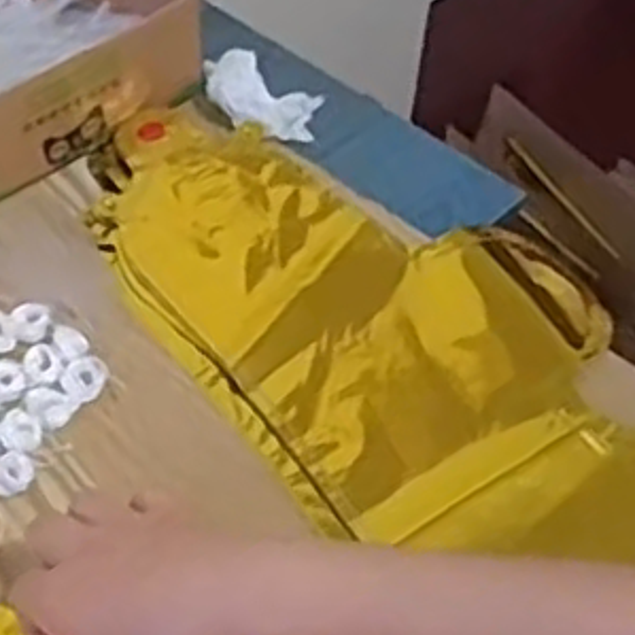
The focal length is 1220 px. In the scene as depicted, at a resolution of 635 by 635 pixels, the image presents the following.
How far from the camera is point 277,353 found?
23.44 inches

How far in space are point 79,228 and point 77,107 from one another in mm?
67

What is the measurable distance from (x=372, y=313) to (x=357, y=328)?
0.42 inches

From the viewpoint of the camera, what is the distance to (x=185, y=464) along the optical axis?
55.0 cm

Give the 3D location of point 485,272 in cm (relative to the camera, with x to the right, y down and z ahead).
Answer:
(9.0, -2.4, 66.3)

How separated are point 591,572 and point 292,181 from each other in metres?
0.32

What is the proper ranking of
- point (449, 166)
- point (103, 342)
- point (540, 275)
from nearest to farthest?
point (103, 342)
point (540, 275)
point (449, 166)

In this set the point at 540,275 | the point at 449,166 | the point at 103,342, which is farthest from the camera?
the point at 449,166

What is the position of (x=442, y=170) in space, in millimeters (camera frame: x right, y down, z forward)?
(75, -88, 732)

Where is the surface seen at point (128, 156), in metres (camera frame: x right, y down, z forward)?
(-0.105, -0.089, 0.669)

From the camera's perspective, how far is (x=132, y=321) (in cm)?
60.4

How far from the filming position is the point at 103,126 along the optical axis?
0.67 metres

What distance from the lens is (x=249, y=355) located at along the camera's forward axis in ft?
1.95

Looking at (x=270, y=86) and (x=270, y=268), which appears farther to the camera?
(x=270, y=86)

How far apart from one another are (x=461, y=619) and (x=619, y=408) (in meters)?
0.23

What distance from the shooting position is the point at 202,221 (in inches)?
25.36

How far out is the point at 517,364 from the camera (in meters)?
0.62

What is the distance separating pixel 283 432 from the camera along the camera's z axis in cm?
56.5

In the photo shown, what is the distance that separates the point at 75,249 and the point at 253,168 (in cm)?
10.9

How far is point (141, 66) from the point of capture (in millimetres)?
670

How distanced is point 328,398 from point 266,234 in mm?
106

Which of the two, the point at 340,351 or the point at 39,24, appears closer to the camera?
the point at 340,351

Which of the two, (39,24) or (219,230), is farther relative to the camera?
(39,24)
